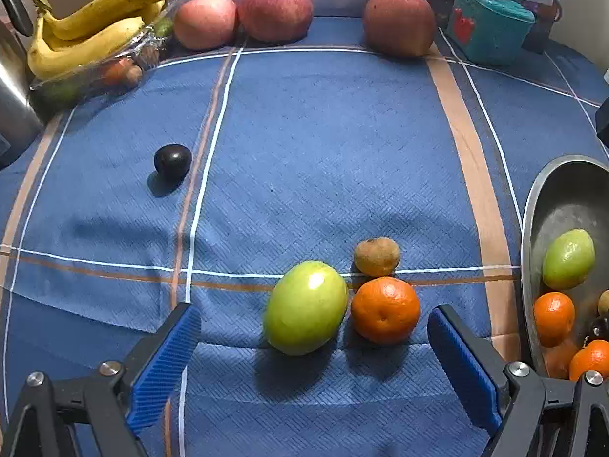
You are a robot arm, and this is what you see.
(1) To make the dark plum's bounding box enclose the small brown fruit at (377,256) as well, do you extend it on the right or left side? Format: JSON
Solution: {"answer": "right"}
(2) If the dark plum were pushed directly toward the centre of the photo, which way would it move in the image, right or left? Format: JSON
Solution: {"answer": "right"}
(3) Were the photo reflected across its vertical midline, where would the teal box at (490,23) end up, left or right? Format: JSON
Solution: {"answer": "left"}
